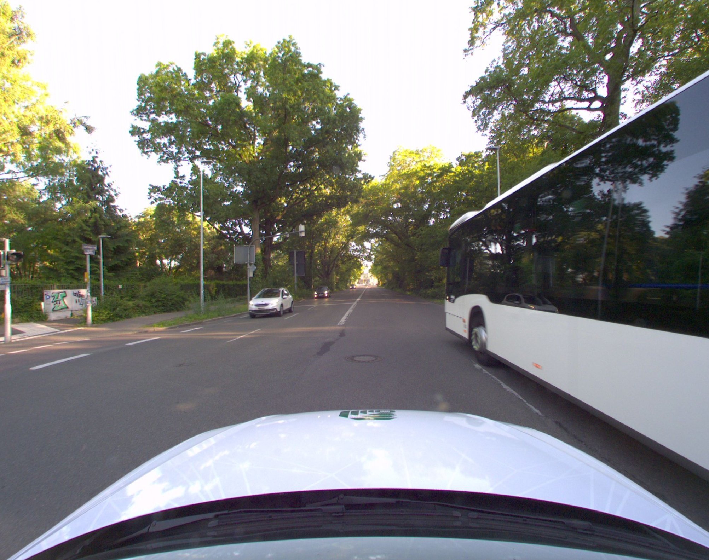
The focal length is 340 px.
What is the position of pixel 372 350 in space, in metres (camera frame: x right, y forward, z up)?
(0.40, 7.68, -1.56)

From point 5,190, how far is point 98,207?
19.5 ft

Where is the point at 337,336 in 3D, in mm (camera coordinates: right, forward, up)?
(-462, 9711, -1593)

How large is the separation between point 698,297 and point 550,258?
4.75 m

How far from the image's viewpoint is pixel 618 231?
594 cm

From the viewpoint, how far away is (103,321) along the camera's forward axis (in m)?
16.1

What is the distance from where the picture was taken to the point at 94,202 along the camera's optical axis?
24.0 m

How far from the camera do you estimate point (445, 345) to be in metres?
8.13

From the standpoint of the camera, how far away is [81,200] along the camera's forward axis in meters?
23.6

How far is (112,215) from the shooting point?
2564cm

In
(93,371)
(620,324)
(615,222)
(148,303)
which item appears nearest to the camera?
(620,324)

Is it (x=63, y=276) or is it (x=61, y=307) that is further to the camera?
(x=63, y=276)

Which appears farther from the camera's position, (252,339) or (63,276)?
(63,276)

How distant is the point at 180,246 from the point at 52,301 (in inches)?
1173

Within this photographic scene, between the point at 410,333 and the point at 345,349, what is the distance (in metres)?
2.98

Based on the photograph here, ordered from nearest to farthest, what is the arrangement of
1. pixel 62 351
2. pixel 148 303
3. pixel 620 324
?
pixel 620 324 < pixel 62 351 < pixel 148 303

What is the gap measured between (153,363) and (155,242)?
4683cm

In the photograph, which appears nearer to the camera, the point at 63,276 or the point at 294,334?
the point at 294,334

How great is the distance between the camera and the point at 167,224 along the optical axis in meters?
22.2

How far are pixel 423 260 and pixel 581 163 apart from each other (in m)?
27.3

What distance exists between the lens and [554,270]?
8.04m

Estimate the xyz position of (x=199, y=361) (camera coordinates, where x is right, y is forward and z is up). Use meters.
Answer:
(-3.27, 7.35, -1.69)

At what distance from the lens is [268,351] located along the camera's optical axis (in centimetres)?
792
